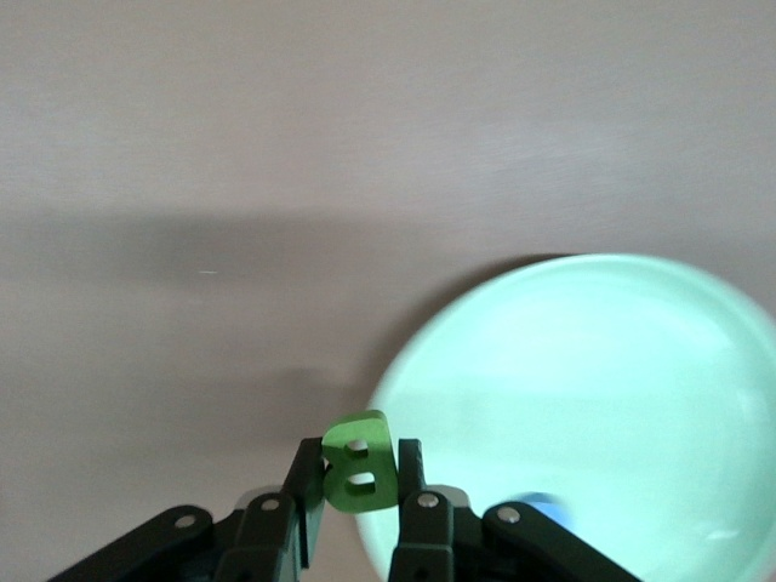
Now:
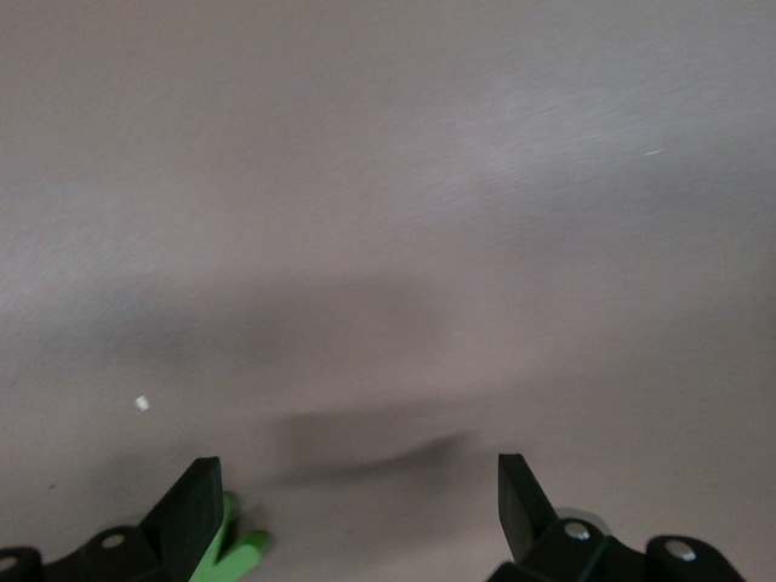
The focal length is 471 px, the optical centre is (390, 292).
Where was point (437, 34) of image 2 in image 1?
[53, 129]
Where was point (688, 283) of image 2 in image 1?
[225, 376]
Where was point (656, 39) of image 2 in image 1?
[233, 183]
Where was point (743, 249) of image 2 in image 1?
[275, 363]
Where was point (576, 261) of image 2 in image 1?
[137, 335]
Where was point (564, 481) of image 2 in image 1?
[100, 497]
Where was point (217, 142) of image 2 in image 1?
out of view
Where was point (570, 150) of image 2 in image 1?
[147, 250]
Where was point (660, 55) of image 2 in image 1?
[234, 196]
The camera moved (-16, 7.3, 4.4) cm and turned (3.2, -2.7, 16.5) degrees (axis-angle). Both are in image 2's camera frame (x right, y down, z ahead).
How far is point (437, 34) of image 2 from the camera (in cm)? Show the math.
Same point in image 1: (53, 129)
Lens distortion: small
Corrected for the turn = (53, 129) rotated by (-3.2, 2.7, -16.5) degrees = (62, 256)
Shift in x = 62 - 437 = -375 px
Pixels from centre = 62 - 390 = -328 px
Depth = (focal length · move right - pixels from centre · move ahead) / shift = (471 · (-16) - (-328) · 4.4) / (-375) = (-7536 - (-1443.2)) / (-375) = -6092.8 / (-375) = 16.2 cm
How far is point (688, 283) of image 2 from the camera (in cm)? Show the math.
Same point in image 1: (225, 376)
Lens distortion: small
Corrected for the turn = (225, 376) rotated by (-3.2, 2.7, -16.5) degrees = (281, 442)
Shift in x = 281 - 688 = -407 px
Pixels from centre = 281 - 390 = -109 px
Depth = (focal length · move right - pixels from centre · move ahead) / shift = (471 · (-16) - (-109) · 4.4) / (-407) = (-7536 - (-479.6)) / (-407) = -7056.4 / (-407) = 17.3 cm
